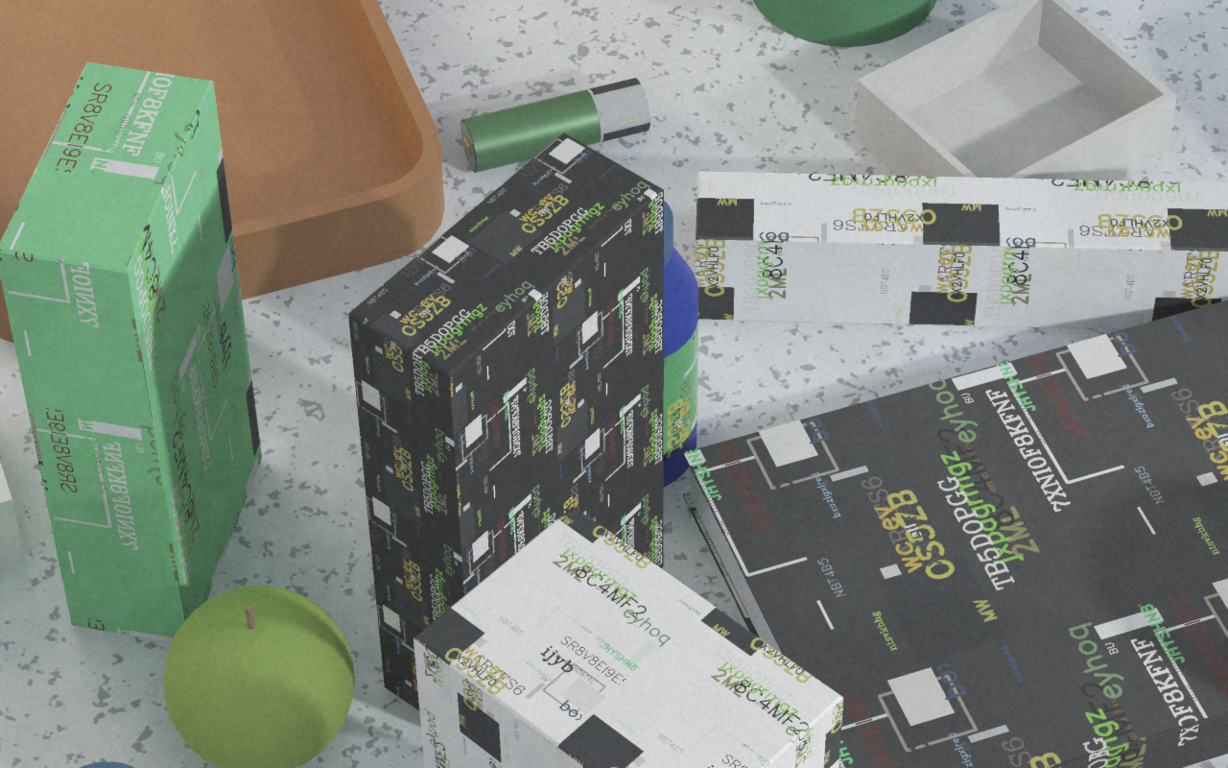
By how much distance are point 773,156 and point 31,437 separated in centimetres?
30.3

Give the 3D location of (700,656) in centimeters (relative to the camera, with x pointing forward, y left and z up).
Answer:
(96.4, -2.4, -7.6)

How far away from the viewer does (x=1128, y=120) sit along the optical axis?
1288mm

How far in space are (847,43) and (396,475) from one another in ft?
1.24

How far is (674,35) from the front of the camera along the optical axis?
4.483ft

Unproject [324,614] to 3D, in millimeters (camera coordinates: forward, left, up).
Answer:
(1116, 94, -75)

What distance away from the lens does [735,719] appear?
0.95 meters

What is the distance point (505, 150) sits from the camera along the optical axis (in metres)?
1.30

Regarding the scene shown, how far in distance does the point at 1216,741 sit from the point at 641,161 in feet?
1.10

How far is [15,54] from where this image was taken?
1.36m

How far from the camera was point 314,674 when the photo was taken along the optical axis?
1096mm

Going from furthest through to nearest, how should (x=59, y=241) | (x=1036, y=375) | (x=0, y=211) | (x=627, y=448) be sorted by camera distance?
(x=0, y=211) > (x=1036, y=375) > (x=627, y=448) > (x=59, y=241)

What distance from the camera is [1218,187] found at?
49.02 inches

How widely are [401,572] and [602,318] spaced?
10.8 cm

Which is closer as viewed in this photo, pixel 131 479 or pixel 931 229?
pixel 131 479

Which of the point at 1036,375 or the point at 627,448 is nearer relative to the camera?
the point at 627,448

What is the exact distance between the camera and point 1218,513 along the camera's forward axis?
1169 mm
